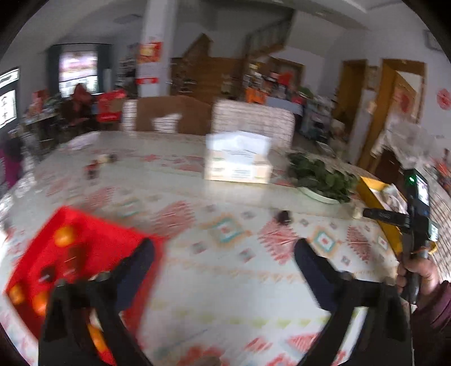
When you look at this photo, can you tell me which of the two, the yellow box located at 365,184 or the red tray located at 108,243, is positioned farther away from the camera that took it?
the yellow box
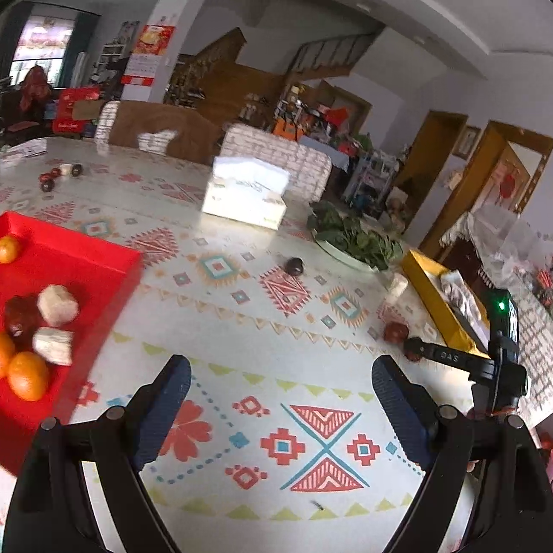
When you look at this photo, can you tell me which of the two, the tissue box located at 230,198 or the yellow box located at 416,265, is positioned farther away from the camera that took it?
the yellow box
